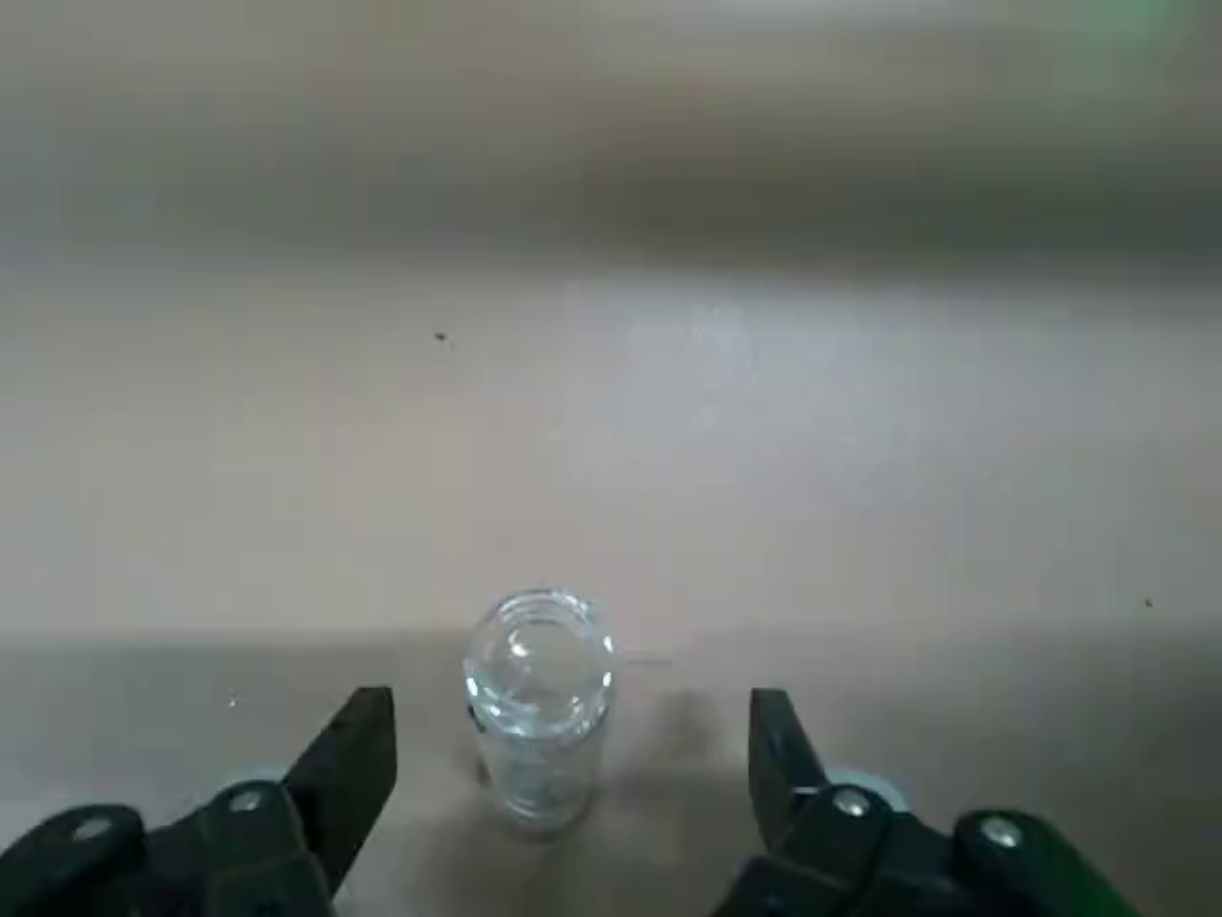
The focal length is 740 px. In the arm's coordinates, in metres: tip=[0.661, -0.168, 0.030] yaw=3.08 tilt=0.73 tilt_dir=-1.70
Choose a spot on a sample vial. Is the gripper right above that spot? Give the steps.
Sample vial: pixel (545, 717)
Going straight down, the gripper lands at: (575, 709)
Error right in the image ~ -0.005 m
Error up in the image ~ -0.008 m
Image right, in the arm's axes = (cos(yaw), sin(yaw)) = (cos(3.08), sin(3.08)) = (-0.998, 0.062)
Image up, in the arm's axes = (-sin(yaw), cos(yaw)) = (-0.062, -0.998)
Move = error right * image right + error up * image up = -0.005 * (-0.998, 0.062) + (-0.008) * (-0.062, -0.998) = (0.005, 0.008) m
New position = tip + move = (0.661, -0.168) + (0.005, 0.008) = (0.666, -0.160) m
Length of the move = sqrt(0.005**2 + 0.008**2) = 0.009 m
Lined up (within 0.02 m)? 0.009 < 0.02, so yes
